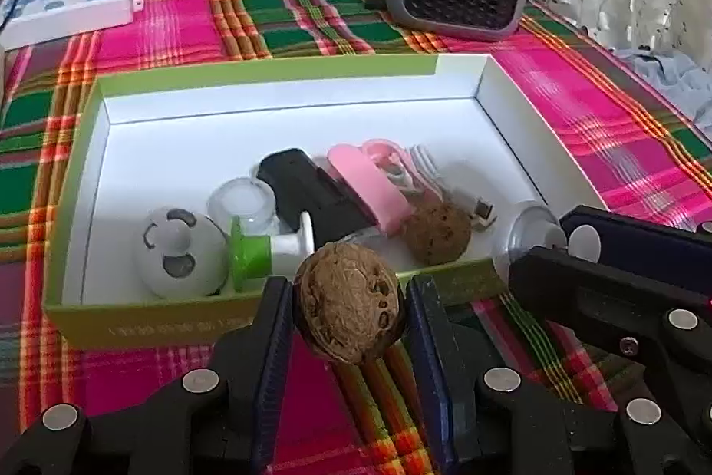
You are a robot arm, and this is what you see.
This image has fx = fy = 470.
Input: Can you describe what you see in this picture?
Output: A gripper holds a walnut in front of a shallow green-edged box of small items, including another walnut and a white cable, on a colourful plaid cloth.
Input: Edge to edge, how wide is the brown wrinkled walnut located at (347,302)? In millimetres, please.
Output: 27
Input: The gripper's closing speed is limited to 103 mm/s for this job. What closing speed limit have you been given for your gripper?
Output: My gripper's closing speed is limited to 103 mm/s.
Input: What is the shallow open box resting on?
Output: The box is on a colourful plaid cloth.
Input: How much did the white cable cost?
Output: I can't tell from the photo.
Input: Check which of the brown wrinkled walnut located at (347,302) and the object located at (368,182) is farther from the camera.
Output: object located at (368,182)
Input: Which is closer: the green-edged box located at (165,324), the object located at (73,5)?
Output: green-edged box
